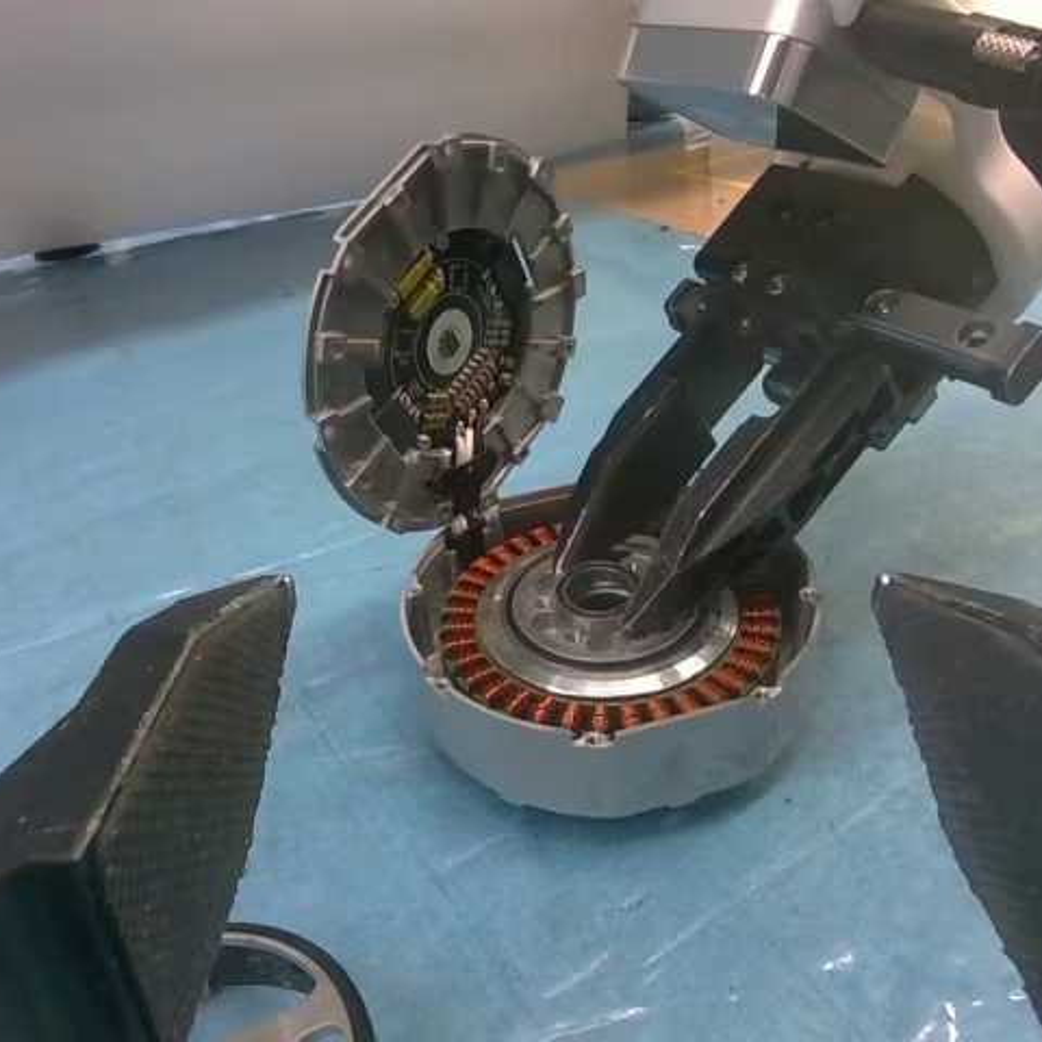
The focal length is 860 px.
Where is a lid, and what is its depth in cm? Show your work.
Location: (439, 337)
Edges: (411, 528), (474, 136)
Size in pixels = sqrt((474 - 411)**2 + (528 - 136)**2) = 397 px
Actual size ~ 8.9 cm
Distance from the camera = focal length * actual size / size in pixels = 860 * 8.9 / 397 = 19.3 cm
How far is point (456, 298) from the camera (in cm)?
20.0
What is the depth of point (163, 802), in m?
0.069
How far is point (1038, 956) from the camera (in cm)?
7.5
